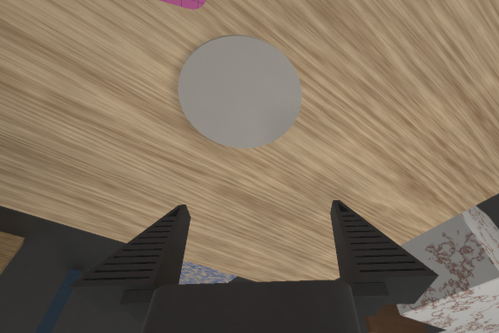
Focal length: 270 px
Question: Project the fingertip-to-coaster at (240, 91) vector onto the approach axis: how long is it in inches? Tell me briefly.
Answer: The coaster at (240, 91) is 3.9 inches ahead.

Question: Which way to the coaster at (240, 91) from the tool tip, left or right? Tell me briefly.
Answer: I'd say left.

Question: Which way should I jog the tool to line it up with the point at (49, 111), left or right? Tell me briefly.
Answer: Left, that's it.

